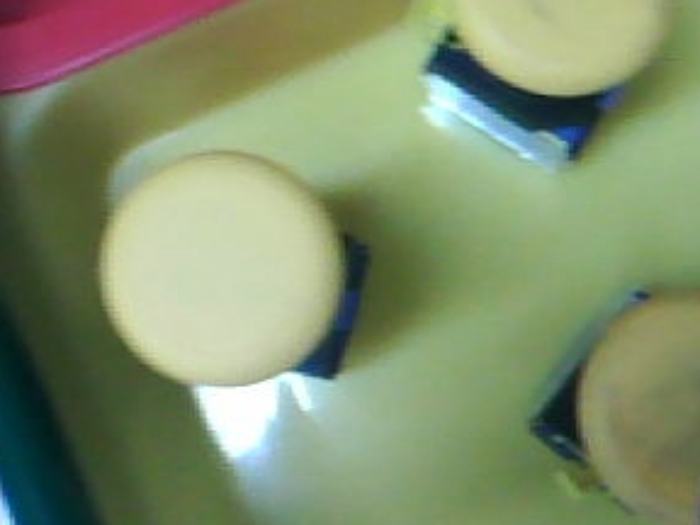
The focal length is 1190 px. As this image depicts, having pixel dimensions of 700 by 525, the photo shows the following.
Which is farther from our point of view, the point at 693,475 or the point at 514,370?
the point at 514,370

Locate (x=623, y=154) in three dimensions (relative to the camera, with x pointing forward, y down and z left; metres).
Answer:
(0.267, -0.024, -0.061)

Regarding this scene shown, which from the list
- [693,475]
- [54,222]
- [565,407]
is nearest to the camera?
[693,475]

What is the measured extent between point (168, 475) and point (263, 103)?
0.278ft

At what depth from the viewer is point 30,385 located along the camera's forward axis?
8.10 inches

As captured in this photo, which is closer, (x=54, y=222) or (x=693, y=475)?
(x=693, y=475)

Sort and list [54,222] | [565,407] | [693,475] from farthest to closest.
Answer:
[54,222] → [565,407] → [693,475]

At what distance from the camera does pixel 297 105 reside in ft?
0.889

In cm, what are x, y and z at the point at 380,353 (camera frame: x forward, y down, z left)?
(26.5, 2.0, -0.7)

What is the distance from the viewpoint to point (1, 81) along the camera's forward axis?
0.794 ft

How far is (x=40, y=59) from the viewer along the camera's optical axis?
0.798 feet

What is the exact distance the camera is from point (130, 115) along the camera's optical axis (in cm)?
26.1

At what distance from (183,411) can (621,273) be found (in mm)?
101

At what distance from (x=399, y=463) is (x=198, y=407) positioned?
46 millimetres

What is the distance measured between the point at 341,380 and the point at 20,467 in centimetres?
8.5

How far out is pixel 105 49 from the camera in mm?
243

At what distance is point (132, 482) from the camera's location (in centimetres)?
25.0

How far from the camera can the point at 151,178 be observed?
7.61 inches

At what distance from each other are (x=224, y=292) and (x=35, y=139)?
78 mm

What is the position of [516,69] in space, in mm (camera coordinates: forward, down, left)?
(199, -32, -28)

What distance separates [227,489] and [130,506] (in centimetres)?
2.4

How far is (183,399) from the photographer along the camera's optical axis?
0.863 ft
